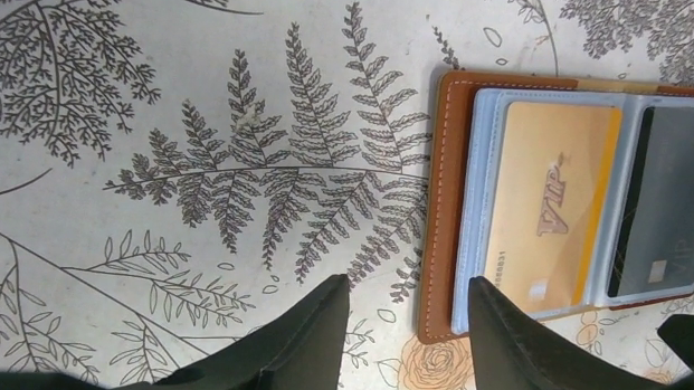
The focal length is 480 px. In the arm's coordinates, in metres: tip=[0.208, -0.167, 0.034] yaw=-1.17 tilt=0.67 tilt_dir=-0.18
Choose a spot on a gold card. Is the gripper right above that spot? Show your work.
Gold card: at (560, 136)
Going straight down, the gripper lands at: (377, 252)
Offset right in the picture ≈ 0.068 m
Offset up in the picture ≈ 0.040 m
Picture right, in the arm's axes = (cos(yaw), sin(yaw)) = (cos(-1.17), sin(-1.17)) = (0.390, -0.921)
Picture up, in the arm's axes = (-sin(yaw), cos(yaw)) = (0.921, 0.390)
Move = offset right × picture right + offset up × picture up = 0.068 × (0.390, -0.921) + 0.040 × (0.921, 0.390) = (0.063, -0.047) m
Goal = tip + move = (0.208, -0.167) + (0.063, -0.047) = (0.271, -0.214) m
Length of the move = √(0.063² + (-0.047)²) = 0.079 m
Lined up (within 0.02 m)? 0.079 ≥ 0.02, so no
